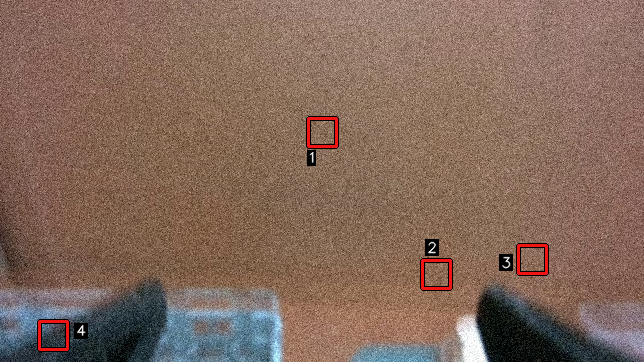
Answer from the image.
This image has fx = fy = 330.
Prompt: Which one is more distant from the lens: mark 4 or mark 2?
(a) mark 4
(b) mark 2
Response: b

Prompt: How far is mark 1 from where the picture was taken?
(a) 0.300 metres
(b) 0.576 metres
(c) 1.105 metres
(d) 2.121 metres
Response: b

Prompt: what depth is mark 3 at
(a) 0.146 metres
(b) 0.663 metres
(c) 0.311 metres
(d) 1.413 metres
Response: b

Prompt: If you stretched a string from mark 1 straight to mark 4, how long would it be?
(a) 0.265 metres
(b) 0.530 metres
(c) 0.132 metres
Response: b

